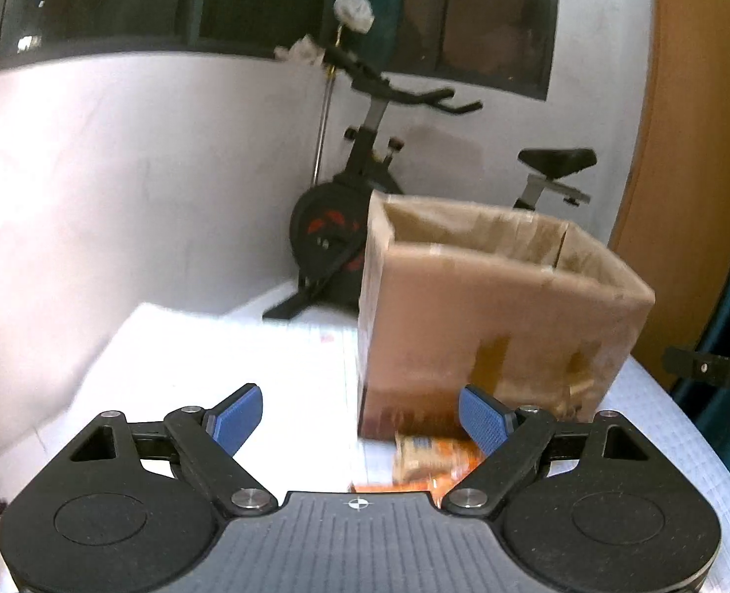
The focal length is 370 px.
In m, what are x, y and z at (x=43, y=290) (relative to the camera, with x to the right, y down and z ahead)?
(-0.862, -0.019, 0.713)

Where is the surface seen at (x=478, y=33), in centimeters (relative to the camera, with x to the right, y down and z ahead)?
(46.5, -107.1, 117.3)

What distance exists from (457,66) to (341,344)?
134.5 cm

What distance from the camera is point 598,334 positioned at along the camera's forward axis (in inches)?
12.61

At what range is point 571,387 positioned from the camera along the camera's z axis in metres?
0.351

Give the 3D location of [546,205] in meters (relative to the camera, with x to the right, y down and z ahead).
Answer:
(0.659, -0.331, 1.202)

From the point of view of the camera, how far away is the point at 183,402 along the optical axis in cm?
38.6

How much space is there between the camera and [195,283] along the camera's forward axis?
1234mm

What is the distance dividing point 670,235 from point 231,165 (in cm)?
132.1

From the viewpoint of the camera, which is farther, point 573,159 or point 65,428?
point 573,159

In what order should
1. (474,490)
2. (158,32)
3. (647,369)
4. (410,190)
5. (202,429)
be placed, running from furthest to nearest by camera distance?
(410,190), (158,32), (647,369), (202,429), (474,490)

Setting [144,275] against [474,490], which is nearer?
[474,490]

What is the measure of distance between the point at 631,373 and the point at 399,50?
157.1 cm

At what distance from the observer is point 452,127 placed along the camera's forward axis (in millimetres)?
1291

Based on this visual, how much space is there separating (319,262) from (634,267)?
1119 mm

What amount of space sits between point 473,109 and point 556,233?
0.907 metres

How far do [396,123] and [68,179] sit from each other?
1.212 m

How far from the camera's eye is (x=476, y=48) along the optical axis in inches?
47.41

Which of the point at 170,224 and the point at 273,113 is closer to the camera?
the point at 170,224

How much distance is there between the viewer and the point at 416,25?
1324 millimetres

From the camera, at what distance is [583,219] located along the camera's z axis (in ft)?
3.753

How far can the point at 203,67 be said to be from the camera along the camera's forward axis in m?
0.928

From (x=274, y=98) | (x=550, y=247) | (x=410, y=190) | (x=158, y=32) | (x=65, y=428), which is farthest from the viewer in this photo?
(x=410, y=190)
